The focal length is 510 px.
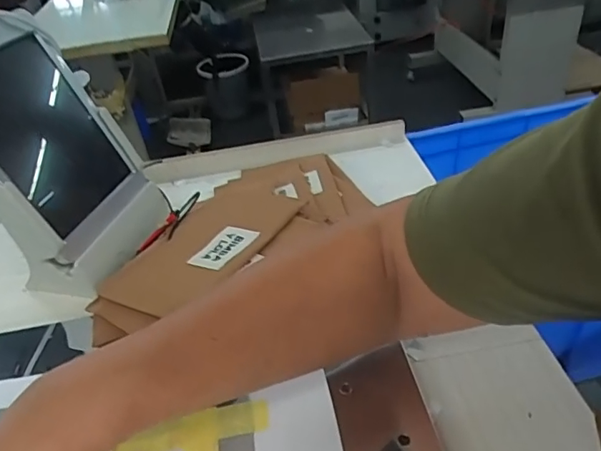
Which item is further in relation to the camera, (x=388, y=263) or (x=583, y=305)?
(x=388, y=263)

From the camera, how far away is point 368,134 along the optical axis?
0.671 metres

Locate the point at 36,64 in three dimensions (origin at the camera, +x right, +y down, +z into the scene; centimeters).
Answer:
(-26.4, -16.2, 50.8)

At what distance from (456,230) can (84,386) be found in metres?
0.205

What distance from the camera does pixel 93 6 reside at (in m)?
2.438

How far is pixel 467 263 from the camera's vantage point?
0.271 m

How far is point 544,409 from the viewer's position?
0.354m

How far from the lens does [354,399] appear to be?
389 mm

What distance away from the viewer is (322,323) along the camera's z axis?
29.1 centimetres

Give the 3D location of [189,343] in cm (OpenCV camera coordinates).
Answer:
(-5.9, 6.2, 26.8)

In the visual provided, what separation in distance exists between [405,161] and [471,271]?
0.406 meters

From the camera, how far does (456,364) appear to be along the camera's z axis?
39.5 centimetres

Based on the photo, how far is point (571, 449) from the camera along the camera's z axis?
1.074ft

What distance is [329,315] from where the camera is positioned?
0.291 m

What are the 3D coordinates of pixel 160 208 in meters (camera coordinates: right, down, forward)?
(-0.162, -0.019, 0.586)

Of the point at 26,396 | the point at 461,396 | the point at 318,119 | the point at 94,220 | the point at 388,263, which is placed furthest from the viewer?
the point at 318,119

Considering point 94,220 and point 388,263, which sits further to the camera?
point 94,220

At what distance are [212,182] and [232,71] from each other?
193.5 cm

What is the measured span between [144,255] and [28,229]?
0.342 feet

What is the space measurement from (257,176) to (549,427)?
1.348 ft

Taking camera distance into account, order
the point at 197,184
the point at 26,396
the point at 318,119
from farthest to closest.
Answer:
1. the point at 318,119
2. the point at 197,184
3. the point at 26,396

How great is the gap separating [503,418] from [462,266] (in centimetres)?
15.0

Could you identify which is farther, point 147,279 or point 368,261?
point 147,279
